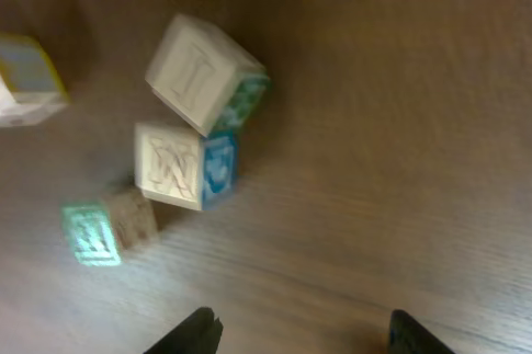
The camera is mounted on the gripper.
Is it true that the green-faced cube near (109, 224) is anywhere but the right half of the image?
yes
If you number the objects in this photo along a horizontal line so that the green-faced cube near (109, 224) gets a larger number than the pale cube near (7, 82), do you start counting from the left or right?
left
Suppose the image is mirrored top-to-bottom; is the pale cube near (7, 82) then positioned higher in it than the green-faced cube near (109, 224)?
no
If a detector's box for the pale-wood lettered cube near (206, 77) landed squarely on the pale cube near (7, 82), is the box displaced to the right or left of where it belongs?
left
